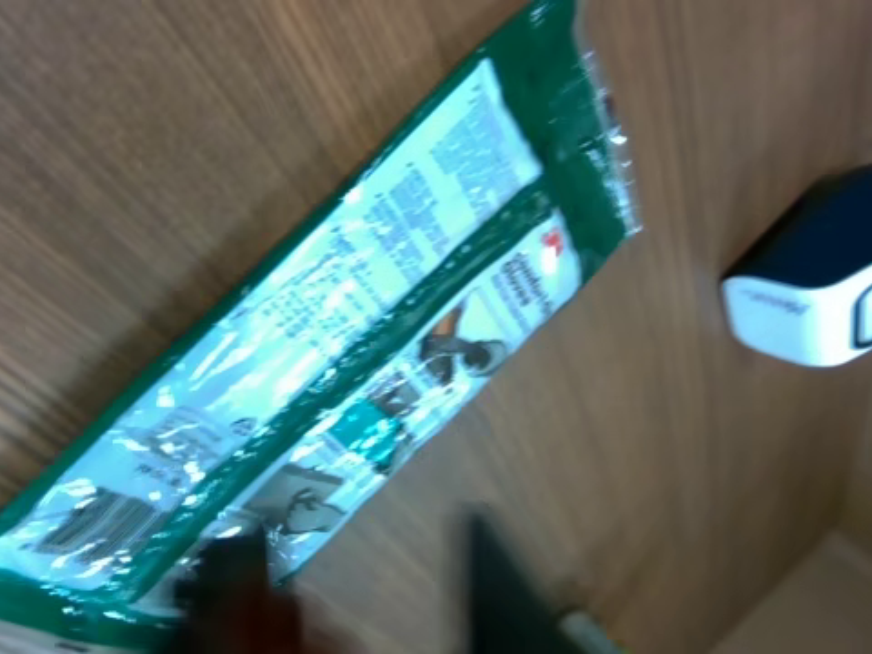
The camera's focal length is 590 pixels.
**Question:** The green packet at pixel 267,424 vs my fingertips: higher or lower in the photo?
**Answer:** In the photo, the green packet at pixel 267,424 appears higher than the fingertips.

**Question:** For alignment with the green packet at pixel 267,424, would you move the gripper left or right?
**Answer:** The green packet at pixel 267,424? left.

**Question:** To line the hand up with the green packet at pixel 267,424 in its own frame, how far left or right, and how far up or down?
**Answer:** It's 40 mm left and 58 mm down in the gripper's frame.

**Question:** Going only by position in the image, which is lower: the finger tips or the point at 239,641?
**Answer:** In the image, the point at 239,641 appears lower than the finger tips.

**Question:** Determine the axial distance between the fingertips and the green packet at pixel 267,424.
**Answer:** About 112 mm.

